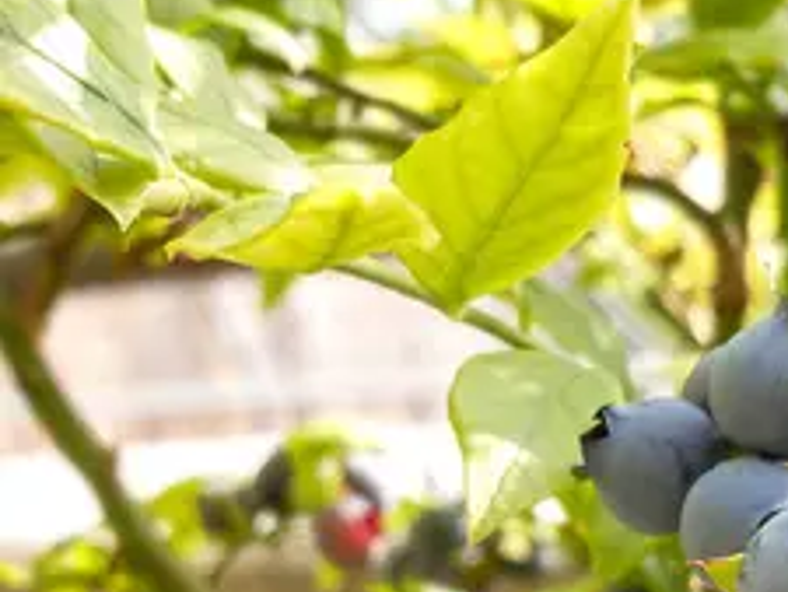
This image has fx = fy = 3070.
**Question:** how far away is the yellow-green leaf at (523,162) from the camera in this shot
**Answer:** 10.5 inches

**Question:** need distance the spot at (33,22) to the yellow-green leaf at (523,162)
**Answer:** 1.7 inches

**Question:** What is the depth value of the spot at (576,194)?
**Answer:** 10.6 inches

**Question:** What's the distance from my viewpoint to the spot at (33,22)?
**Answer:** 10.1 inches

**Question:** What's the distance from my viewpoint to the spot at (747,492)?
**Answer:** 10.6 inches

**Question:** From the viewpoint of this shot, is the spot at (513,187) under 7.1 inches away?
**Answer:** No

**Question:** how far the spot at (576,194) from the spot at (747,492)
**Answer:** 1.2 inches

